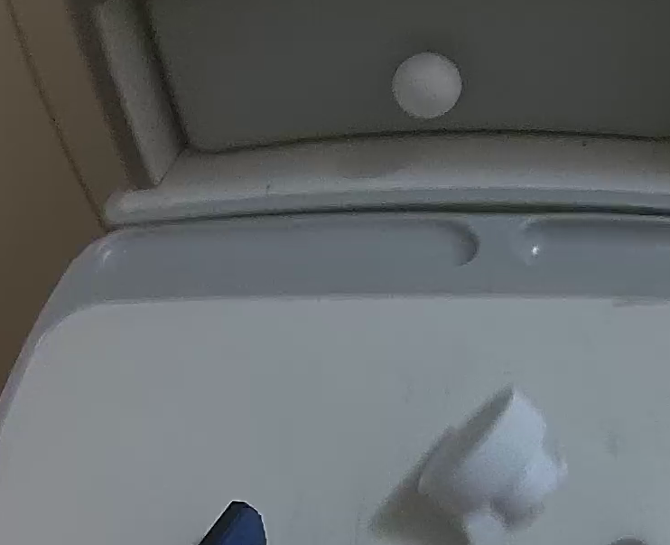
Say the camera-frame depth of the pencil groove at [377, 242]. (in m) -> 0.189
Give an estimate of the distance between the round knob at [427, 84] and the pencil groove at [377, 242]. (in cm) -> 6.2
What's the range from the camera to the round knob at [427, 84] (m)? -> 0.195
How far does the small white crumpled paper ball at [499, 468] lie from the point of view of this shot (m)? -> 0.100
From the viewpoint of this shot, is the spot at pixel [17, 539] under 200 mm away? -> yes
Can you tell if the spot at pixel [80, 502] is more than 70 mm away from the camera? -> yes
